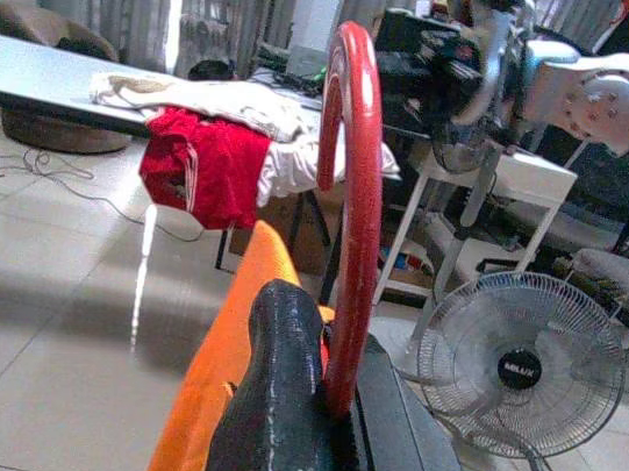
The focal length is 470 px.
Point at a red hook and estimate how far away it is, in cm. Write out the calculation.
Pixel: (352, 86)
Endpoints: (343, 415), (353, 24)
Apparent span = sqrt((353 - 343)**2 + (415 - 24)**2) = 391 px
Actual span ~ 5.8 cm
Distance from the camera = focal length * actual span / apparent span = 470 * 5.8 / 391 = 7.0 cm
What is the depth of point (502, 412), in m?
1.18
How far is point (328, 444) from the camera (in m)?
0.06
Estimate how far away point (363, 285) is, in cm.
6.0
